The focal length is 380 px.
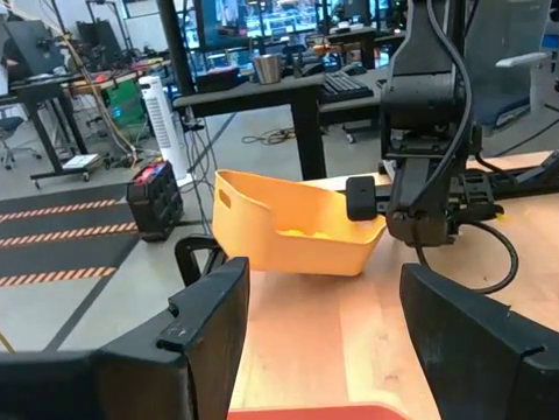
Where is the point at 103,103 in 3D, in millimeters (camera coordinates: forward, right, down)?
(3956, -1799, -1090)

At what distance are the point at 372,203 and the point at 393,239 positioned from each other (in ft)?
0.272

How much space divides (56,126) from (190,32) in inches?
141.68

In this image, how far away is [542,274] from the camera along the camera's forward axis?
417 millimetres

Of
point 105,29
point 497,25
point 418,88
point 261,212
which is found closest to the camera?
point 418,88

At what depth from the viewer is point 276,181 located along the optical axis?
0.559 m

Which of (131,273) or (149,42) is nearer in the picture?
(131,273)

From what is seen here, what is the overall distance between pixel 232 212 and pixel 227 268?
1.080ft

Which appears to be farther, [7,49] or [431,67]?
[7,49]

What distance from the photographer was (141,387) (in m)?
0.045

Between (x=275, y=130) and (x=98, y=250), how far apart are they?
234.2 centimetres

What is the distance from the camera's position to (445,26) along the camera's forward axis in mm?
350

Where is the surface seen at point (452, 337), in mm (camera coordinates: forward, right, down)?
(76, 36, 27)

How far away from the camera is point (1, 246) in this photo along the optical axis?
9.010 ft

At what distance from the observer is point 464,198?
1.485ft

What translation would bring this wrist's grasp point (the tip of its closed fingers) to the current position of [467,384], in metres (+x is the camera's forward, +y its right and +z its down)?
(-0.037, 0.021, 0.014)

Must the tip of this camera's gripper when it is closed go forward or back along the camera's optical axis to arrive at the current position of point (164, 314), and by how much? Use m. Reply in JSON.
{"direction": "back", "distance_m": 0.036}

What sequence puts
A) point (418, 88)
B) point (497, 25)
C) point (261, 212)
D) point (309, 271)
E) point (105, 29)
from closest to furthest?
point (418, 88) → point (261, 212) → point (309, 271) → point (497, 25) → point (105, 29)

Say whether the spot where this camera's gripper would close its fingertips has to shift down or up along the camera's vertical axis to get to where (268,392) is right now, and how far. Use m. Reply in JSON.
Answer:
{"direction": "down", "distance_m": 0.148}

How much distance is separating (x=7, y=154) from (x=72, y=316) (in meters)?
3.698

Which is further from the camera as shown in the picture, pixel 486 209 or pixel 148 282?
pixel 148 282

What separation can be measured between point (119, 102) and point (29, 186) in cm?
126.2

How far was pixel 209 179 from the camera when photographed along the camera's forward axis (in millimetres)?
3141

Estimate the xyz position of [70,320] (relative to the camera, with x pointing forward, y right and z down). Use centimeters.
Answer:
(184.3, -99.7, 52.7)

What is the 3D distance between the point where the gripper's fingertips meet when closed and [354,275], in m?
0.384

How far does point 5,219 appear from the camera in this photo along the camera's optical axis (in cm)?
320.0

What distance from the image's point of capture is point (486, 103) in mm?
2084
